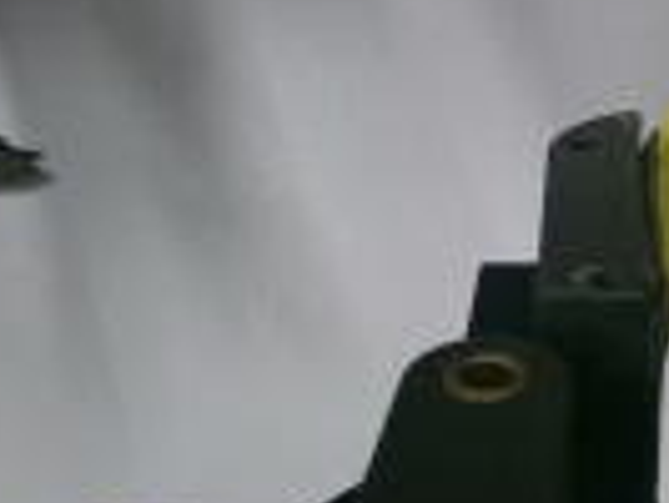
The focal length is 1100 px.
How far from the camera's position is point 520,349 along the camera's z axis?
7.1 cm

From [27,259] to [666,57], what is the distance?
5.24 inches

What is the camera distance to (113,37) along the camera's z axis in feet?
0.812

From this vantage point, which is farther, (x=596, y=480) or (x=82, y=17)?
(x=82, y=17)

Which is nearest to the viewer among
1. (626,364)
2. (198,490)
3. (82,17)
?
(626,364)

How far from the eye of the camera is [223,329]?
218 mm

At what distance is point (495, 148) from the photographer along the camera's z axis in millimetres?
208

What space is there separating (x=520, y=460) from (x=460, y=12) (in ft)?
0.556

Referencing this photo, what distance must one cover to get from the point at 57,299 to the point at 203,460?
47mm

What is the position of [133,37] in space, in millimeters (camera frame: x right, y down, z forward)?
(-42, -46, 246)

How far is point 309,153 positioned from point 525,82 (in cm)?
4.5

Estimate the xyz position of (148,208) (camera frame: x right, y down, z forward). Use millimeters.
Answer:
(-35, -9, 231)

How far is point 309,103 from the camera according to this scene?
8.88 inches

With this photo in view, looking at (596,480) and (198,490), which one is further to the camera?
(198,490)

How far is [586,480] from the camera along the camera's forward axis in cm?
7.5

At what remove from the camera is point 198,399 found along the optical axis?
0.215m

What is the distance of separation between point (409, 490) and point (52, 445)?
173mm

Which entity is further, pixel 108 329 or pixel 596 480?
pixel 108 329

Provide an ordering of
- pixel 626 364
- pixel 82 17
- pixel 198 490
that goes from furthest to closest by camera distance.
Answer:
pixel 82 17 → pixel 198 490 → pixel 626 364

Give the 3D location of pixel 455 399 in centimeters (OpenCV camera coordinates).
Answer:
(0.7, 0.9, 6.7)

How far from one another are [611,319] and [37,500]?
0.556 feet

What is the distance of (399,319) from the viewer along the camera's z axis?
205mm

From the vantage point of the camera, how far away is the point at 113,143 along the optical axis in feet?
0.785
